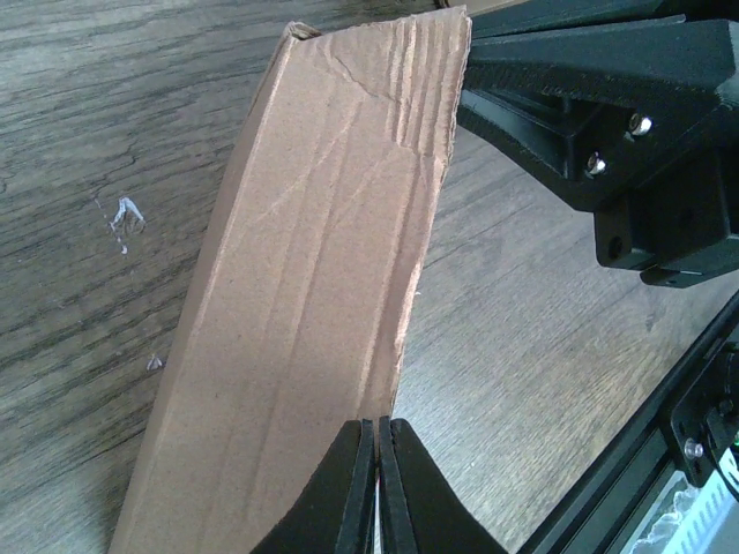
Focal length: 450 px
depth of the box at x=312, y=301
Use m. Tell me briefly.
About 0.111 m from the camera.
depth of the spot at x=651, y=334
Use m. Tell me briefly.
About 0.356 m from the camera.
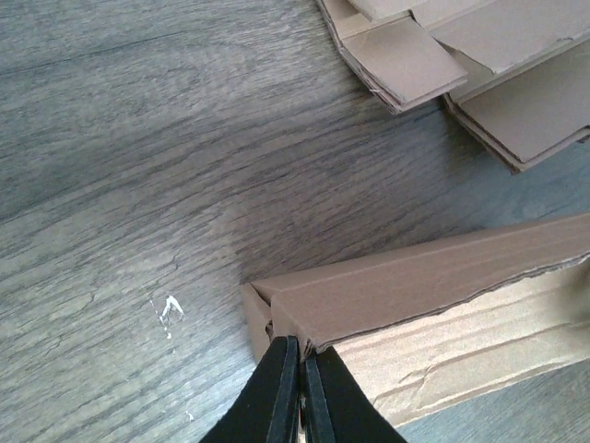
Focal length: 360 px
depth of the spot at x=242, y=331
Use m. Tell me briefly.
About 0.209 m from the camera.
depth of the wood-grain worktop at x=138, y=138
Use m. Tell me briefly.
About 0.197 m from the camera.
